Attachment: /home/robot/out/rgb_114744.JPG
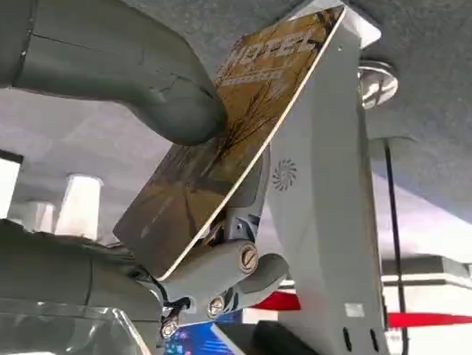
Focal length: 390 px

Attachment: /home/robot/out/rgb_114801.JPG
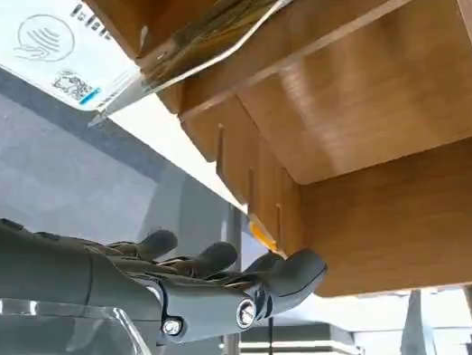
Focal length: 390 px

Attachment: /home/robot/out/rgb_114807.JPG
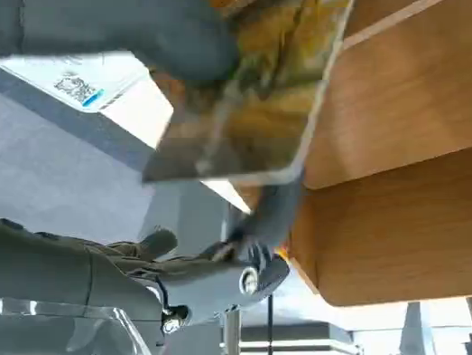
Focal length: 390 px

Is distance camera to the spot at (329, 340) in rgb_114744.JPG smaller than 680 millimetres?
no

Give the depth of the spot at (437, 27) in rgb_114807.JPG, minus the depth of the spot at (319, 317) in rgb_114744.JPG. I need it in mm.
-744

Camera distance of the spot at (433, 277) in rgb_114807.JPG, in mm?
161

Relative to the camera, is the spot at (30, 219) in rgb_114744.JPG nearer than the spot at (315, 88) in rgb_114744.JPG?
no

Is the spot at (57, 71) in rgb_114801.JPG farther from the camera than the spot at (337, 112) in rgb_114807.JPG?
yes

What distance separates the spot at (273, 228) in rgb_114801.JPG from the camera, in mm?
182

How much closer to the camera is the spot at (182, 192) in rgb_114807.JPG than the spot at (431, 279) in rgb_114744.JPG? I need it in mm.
3708

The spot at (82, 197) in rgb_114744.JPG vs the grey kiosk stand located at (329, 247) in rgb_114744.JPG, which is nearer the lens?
grey kiosk stand located at (329, 247) in rgb_114744.JPG

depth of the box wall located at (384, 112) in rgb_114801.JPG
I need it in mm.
178

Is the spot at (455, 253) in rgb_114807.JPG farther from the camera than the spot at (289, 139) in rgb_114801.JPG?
no

